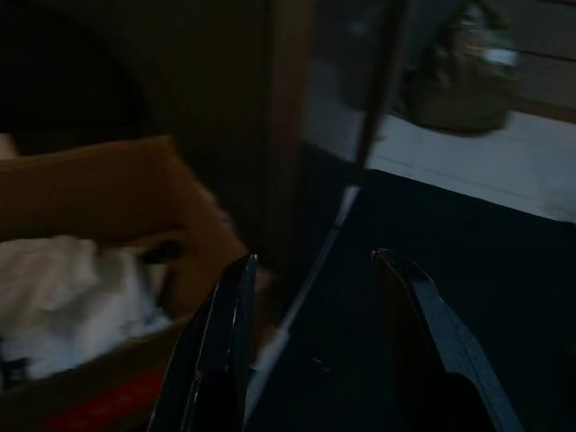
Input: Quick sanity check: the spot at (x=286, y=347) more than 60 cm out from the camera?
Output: Yes.
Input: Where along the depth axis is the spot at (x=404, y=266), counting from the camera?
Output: 9.3 cm.
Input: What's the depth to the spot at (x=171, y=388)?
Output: 6.6 cm.
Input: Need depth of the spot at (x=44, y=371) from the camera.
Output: 38.1 cm.
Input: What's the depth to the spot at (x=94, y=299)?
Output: 44.0 cm.
